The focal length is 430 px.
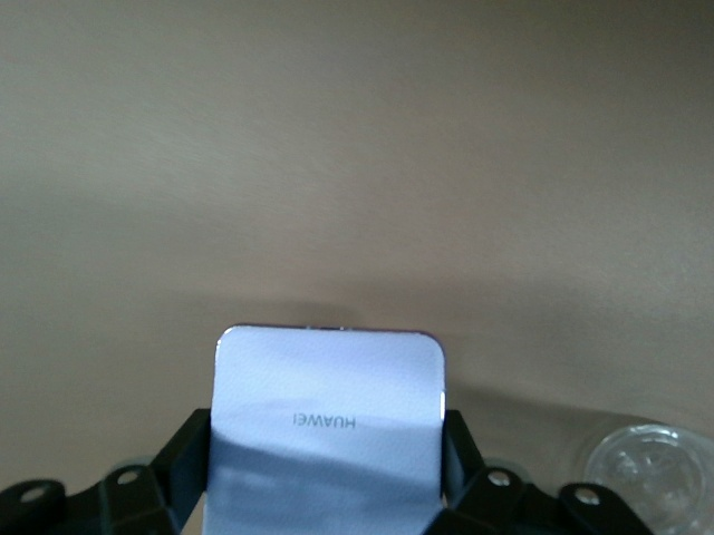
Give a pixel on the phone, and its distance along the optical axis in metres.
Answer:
(329, 390), 0.140 metres

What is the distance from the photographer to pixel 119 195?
7.86 inches

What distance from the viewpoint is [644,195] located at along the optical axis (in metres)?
0.187

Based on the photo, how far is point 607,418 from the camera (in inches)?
7.68

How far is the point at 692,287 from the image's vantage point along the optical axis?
18.9 centimetres

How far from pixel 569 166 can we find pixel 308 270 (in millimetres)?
124

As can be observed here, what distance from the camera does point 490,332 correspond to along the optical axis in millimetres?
195

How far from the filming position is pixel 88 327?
8.09 inches

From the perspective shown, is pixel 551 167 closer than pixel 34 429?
Yes

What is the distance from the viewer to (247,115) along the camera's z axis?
19.4 cm

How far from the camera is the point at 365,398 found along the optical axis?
0.139 m

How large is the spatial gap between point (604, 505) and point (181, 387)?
0.178 meters

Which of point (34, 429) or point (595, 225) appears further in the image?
point (34, 429)

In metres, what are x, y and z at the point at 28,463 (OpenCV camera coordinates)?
(-0.164, 0.096, 0.212)

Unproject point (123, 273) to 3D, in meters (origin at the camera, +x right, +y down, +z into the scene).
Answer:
(-0.112, 0.002, 0.202)

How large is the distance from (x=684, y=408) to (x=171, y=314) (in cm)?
23.9

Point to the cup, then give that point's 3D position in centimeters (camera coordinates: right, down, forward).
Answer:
[649,466], at (13.2, 9.0, 19.5)

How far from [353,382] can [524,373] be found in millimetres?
96
